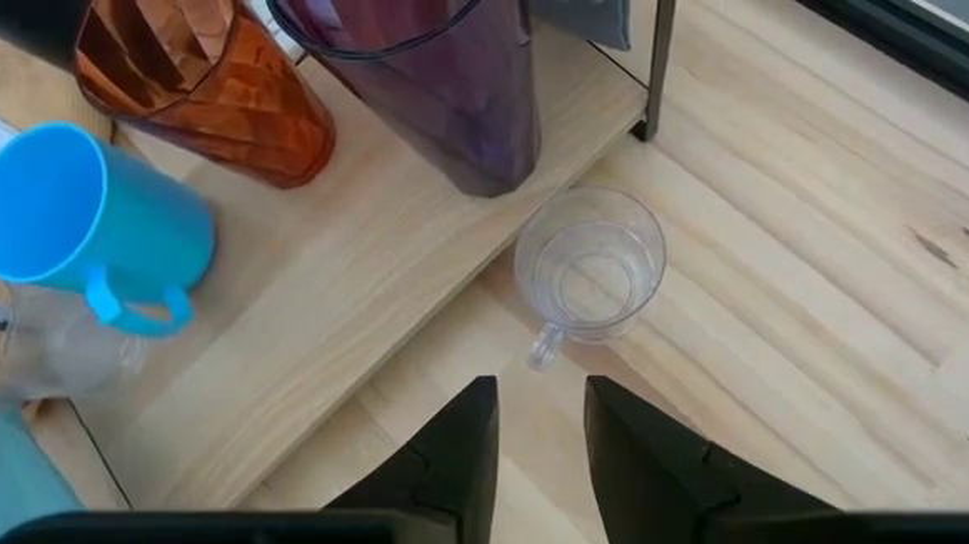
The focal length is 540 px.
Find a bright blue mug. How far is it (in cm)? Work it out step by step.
Location: (77, 214)
Endpoints: (68, 290), (127, 155)
Size in the image = √((127 - 68)² + (290 - 155)²) = 147 px
Real size ≈ 7.9 cm
Depth = focal length × real size / size in the image = 540 × 7.9 / 147 = 29.0 cm
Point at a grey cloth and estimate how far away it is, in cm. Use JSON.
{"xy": [604, 27], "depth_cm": 29.3}
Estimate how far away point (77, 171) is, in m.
0.30
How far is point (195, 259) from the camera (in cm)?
34.2
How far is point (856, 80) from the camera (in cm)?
33.6
